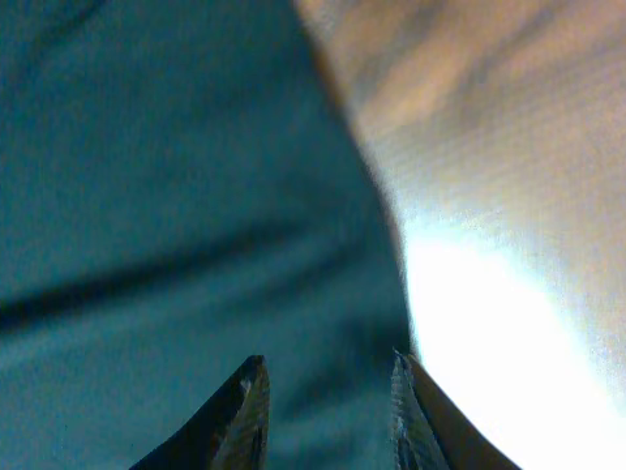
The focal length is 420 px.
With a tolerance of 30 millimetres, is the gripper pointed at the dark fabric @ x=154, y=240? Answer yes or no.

no

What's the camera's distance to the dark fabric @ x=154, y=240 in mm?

Close to 180 millimetres.

